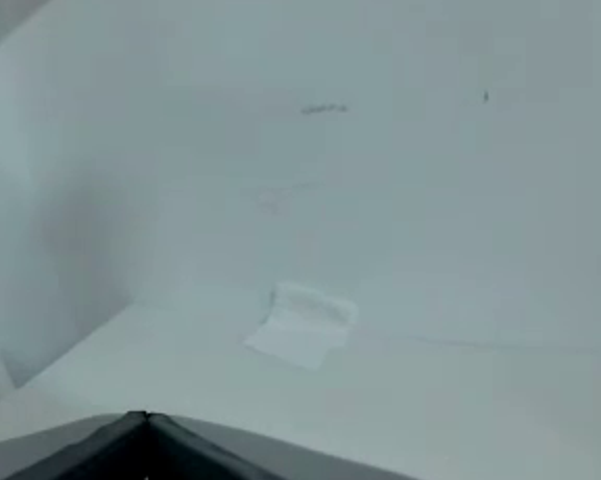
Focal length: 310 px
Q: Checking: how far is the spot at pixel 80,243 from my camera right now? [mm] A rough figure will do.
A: The camera is 484 mm from the spot at pixel 80,243.
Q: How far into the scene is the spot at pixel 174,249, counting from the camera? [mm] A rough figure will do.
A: Roughly 449 mm from the viewpoint.
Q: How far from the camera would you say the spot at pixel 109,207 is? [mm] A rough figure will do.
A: Approximately 447 mm.
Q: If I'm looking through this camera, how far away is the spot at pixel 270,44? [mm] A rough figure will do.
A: It's roughly 338 mm from the lens.
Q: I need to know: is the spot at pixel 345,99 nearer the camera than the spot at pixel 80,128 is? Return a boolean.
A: True
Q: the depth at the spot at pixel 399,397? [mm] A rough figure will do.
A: That's 340 mm.
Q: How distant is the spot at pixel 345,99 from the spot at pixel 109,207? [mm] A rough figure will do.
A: That's roughly 382 mm.
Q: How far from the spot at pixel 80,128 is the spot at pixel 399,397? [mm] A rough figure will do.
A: Close to 577 mm.
